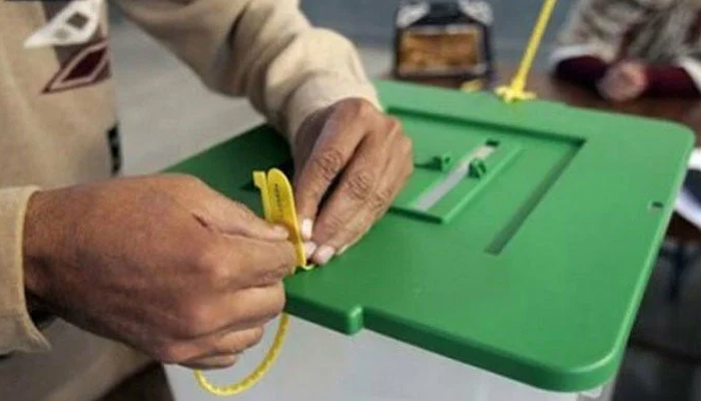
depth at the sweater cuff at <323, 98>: 114.0 centimetres.
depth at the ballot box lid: 97.8 centimetres.
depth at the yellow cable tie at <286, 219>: 91.5 centimetres.
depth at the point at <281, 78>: 120.1 centimetres.
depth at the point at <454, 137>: 116.2 centimetres.
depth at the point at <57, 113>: 116.9 centimetres.
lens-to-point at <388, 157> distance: 102.9 centimetres.
